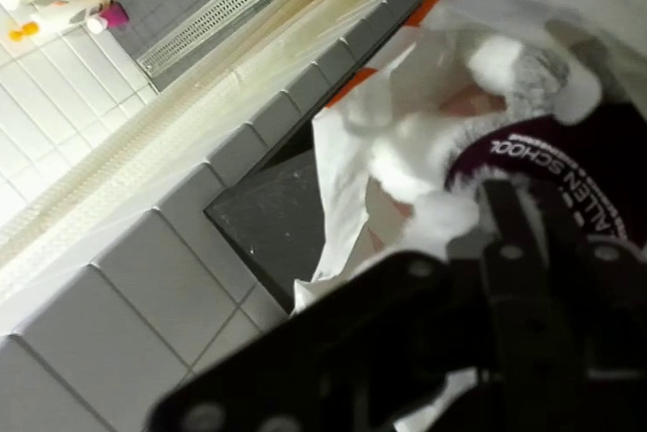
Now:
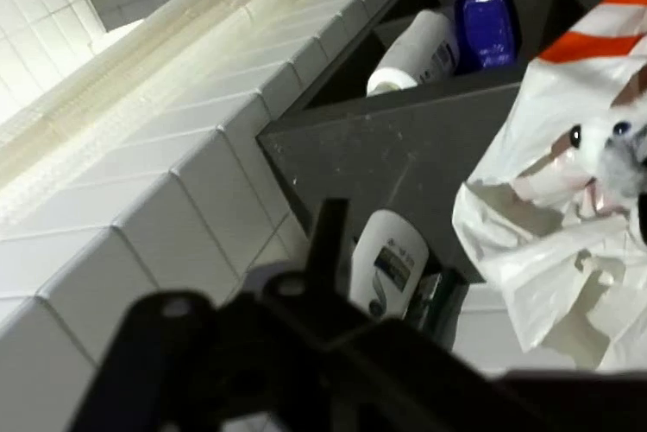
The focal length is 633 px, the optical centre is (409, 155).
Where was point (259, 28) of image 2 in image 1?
[249, 90]
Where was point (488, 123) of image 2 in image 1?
hidden
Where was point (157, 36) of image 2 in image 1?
[164, 113]
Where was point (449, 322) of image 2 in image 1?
hidden
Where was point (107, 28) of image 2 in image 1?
hidden
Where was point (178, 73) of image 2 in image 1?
[157, 151]
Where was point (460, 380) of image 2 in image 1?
on the gripper
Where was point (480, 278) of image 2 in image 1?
hidden
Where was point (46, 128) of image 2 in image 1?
[36, 225]
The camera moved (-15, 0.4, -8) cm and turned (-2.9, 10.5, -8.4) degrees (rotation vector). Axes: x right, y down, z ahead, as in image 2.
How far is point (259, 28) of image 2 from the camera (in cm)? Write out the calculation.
In image 1: (249, 90)
Lens distortion: small
Corrected for the turn = (249, 90) rotated by (2.9, -10.5, 8.4) degrees = (132, 19)
Disparity in x = 132 − 259 = -127 px
Pixels from centre = 132 − 409 = -277 px
Depth = (focal length × move right − pixels from centre × move ahead) / disparity = (633 × (-15) − (-277) × (-8)) / (-127) = (-9495 − 2216) / (-127) = -11711 / (-127) = 92.2 cm
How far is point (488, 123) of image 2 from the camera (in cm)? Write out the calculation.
In image 1: hidden, so can't triangulate
Depth ≈ 54.5 cm
